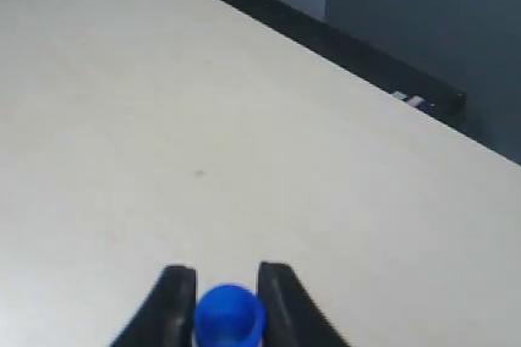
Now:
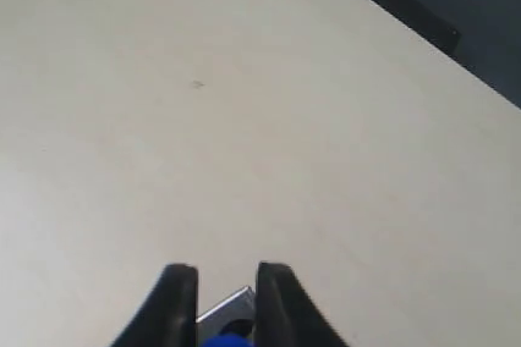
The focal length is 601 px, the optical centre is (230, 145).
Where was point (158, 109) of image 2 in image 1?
[163, 200]
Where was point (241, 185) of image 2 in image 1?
[243, 262]
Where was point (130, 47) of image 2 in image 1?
[136, 147]
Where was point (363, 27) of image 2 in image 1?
[352, 102]
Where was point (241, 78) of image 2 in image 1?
[239, 163]
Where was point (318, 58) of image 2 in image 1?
[311, 135]
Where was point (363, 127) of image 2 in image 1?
[358, 195]
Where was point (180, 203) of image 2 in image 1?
hidden
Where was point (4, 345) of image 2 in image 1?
out of view
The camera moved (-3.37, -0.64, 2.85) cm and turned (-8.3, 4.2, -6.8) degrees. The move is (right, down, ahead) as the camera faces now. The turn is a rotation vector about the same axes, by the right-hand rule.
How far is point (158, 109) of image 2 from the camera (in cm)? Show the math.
In image 1: (163, 200)
Lens distortion: small
With the camera's turn undone = (163, 200) rotated by (8.3, -4.2, 6.8) degrees = (117, 102)
Disparity in x = 117 − 158 = -41 px
Pixels from centre = 117 − 230 = -113 px
Depth = (focal length × move right − pixels from centre × move ahead) ÷ disparity = (601 × (-3.37) − (-113) × 2.85) ÷ (-41) = (-2025.37 − (-322.05)) ÷ (-41) = -1703.32 ÷ (-41) = 41.5 cm
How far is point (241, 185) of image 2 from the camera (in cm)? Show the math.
In image 1: (243, 262)
Lens distortion: small
With the camera's turn undone = (243, 262) rotated by (8.3, -4.2, 6.8) degrees = (190, 172)
Disparity in x = 190 − 241 = -51 px
Pixels from centre = 190 − 230 = -40 px
Depth = (focal length × move right − pixels from centre × move ahead) ÷ disparity = (601 × (-3.37) − (-40) × 2.85) ÷ (-51) = (-2025.37 − (-114)) ÷ (-51) = -1911.37 ÷ (-51) = 37.5 cm
